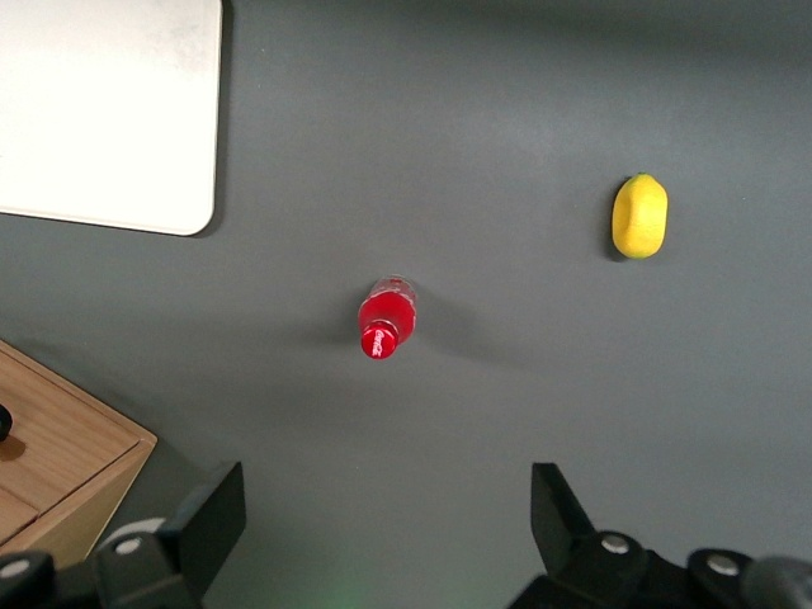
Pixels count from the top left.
Quick question, how long is the lemon? Roughly is fine. Say it as you would aloud.
=> Nine centimetres.
the lemon broader than 9 centimetres
=> No.
Let me check the distance from the red bottle near (383, 319) to the cabinet near (57, 463). Roughly is fine. Say it as you would aloud.
=> Thirty-seven centimetres.
Do you think the cabinet or the red bottle is closer to the camera?
=> The red bottle.
depth from camera for the lemon
Roughly is fine. Say it as you would aloud.
=> Forty-nine centimetres.
